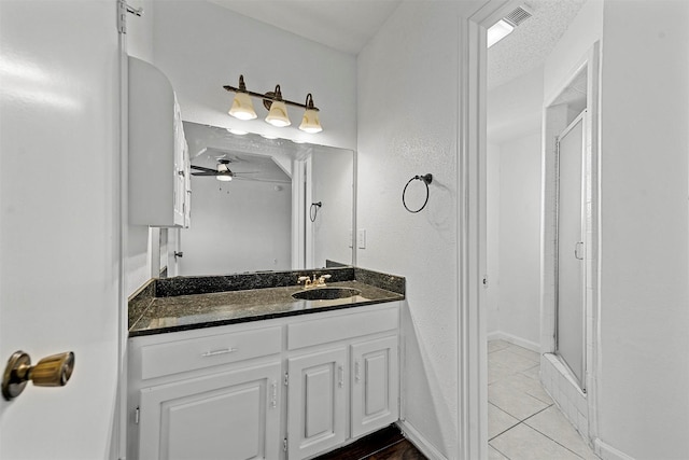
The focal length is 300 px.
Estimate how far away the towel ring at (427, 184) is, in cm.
160.3
